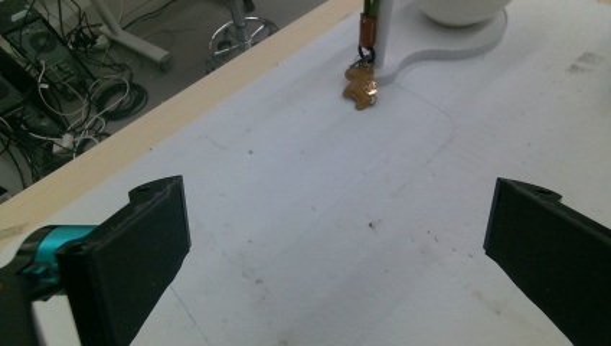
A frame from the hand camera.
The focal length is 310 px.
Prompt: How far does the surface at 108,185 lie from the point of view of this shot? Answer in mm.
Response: Roughly 347mm.

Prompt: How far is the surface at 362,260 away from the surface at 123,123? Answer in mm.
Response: Roughly 1322mm.

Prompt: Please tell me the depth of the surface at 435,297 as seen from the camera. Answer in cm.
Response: Roughly 25.4cm.

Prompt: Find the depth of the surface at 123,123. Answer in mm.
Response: Roughly 1288mm.

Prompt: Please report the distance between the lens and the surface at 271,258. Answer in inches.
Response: Roughly 11.2in.

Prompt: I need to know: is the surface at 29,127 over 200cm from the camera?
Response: No.

